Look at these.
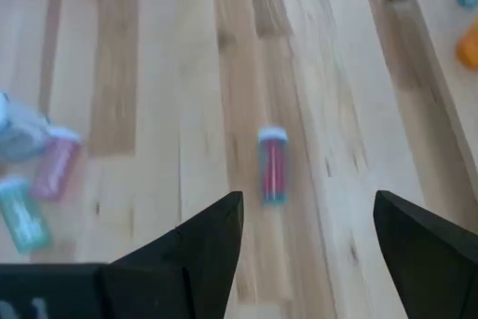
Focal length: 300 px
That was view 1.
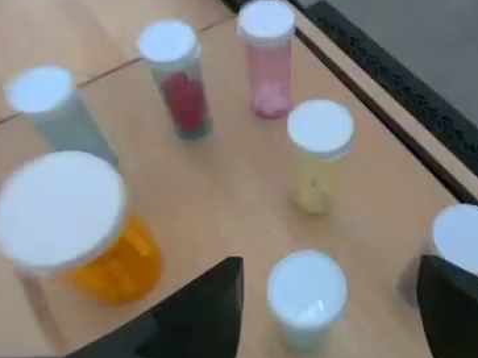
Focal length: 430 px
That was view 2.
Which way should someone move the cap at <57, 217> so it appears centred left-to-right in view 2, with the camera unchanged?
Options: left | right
right
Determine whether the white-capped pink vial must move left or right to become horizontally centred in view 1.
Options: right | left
right
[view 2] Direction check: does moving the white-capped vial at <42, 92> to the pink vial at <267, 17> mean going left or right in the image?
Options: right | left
right
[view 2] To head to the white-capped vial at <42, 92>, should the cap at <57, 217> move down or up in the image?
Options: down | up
up
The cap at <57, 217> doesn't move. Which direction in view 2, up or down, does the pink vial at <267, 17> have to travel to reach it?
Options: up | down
down
